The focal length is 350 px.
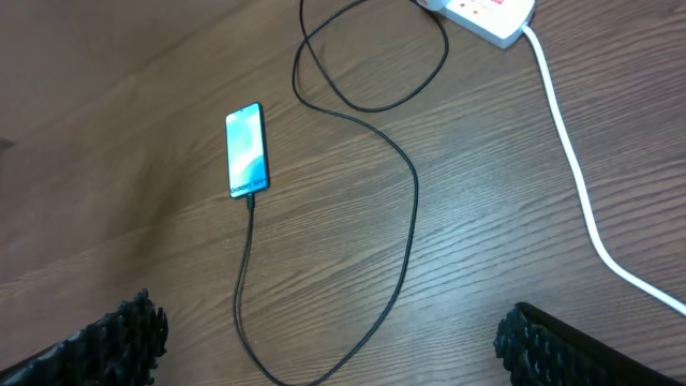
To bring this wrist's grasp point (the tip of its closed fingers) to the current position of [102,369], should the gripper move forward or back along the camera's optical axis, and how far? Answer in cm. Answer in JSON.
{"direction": "back", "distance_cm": 2.5}

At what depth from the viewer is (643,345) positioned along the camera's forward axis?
336mm

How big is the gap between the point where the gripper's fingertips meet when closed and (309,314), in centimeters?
40.9

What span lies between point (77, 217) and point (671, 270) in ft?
3.193

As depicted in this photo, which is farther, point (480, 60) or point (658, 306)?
point (480, 60)

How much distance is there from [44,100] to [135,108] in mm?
268

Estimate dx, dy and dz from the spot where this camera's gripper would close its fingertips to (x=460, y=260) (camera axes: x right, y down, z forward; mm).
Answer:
(145, 47, 323)

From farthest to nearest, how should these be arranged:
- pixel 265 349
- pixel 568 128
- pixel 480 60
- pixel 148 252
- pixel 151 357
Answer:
pixel 148 252, pixel 265 349, pixel 480 60, pixel 568 128, pixel 151 357

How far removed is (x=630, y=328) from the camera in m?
0.342

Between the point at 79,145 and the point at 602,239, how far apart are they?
994 mm

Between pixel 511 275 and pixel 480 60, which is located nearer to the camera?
pixel 511 275

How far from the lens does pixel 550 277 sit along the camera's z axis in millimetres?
378

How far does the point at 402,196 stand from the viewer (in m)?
0.464

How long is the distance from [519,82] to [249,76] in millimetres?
441

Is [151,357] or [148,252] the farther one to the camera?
[148,252]

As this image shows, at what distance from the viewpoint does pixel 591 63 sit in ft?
1.341

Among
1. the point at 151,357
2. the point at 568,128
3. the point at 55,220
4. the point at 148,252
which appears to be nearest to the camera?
the point at 151,357

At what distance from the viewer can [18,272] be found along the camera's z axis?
2.549ft

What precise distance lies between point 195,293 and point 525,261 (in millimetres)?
486

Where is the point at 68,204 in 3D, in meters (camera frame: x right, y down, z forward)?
(-0.602, 0.027, 0.762)

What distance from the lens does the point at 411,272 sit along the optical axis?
0.437 meters

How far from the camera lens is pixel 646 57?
38.9cm

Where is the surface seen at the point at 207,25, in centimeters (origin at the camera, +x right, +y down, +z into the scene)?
(-27.3, -34.4, 71.3)

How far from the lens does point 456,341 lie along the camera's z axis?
40.1 cm

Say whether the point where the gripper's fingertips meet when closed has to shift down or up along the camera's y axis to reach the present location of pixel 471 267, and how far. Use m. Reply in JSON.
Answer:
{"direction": "down", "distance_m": 0.055}

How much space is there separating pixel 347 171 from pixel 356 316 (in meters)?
0.200

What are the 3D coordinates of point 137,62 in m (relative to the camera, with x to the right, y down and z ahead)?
(-0.452, -0.289, 0.771)
